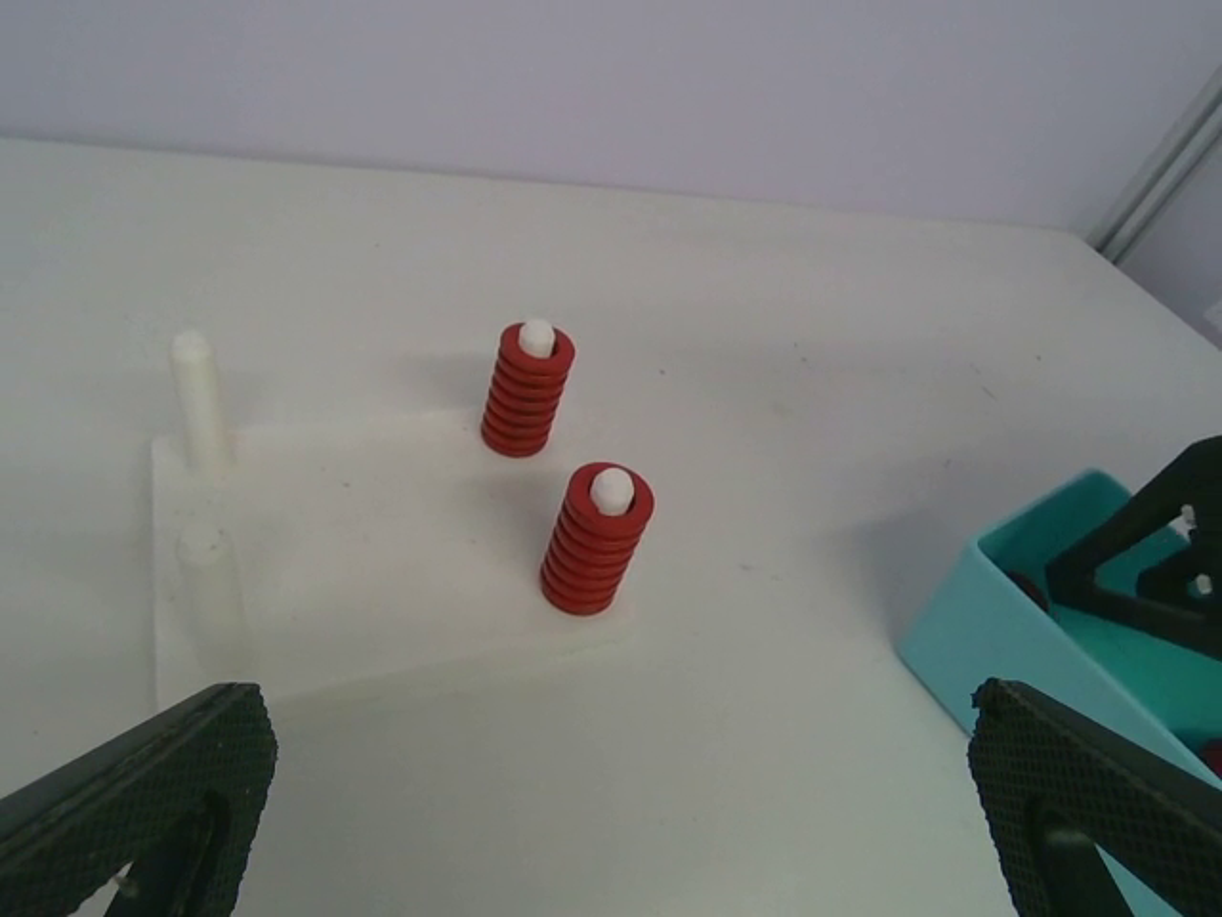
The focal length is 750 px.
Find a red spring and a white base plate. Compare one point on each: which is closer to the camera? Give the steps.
Red spring: at (592, 545), depth: about 24.7 cm
White base plate: at (392, 539), depth: about 27.7 cm
Compare the depths: 24.7 < 27.7
Closer to the camera: red spring
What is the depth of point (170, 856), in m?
0.082
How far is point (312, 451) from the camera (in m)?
0.294
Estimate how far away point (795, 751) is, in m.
0.272
